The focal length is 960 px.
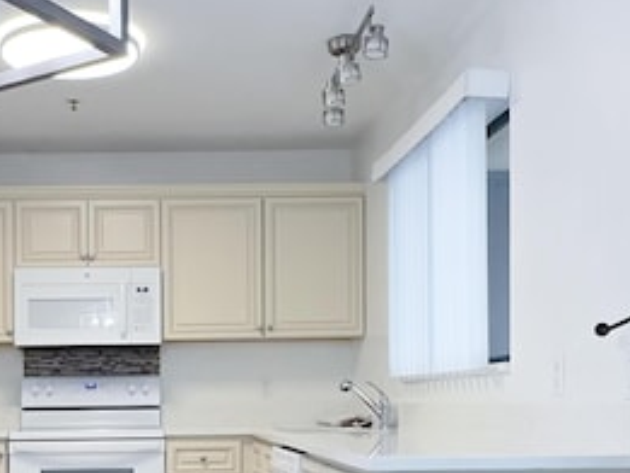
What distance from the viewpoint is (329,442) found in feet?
10.5

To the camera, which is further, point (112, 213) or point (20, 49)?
point (112, 213)

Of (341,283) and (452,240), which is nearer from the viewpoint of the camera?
(452,240)

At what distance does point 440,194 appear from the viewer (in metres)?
3.73

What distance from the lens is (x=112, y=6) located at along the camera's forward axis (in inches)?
54.2

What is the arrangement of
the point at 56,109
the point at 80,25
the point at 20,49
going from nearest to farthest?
the point at 80,25 → the point at 20,49 → the point at 56,109

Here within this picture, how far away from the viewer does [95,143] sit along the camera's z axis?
505 cm

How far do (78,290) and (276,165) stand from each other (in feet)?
4.34

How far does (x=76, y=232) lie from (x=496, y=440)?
8.56ft

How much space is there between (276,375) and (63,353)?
1166 millimetres

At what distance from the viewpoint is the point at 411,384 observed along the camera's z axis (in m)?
4.20

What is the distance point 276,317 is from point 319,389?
533mm

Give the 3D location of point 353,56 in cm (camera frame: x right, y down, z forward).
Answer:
(12, -62, 354)

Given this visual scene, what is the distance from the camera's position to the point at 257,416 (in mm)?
5191

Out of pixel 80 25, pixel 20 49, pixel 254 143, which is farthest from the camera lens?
pixel 254 143

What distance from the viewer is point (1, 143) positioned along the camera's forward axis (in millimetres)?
4902

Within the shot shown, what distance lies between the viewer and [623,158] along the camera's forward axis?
8.09 feet

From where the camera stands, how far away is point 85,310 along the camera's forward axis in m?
4.82

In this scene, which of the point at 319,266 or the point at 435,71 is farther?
the point at 319,266

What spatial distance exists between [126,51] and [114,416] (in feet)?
12.7

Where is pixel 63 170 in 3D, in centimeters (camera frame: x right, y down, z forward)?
(-137, -37, 519)

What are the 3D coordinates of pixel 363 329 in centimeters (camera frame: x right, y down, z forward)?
(24, 49, 511)

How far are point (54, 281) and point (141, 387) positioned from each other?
0.76 metres
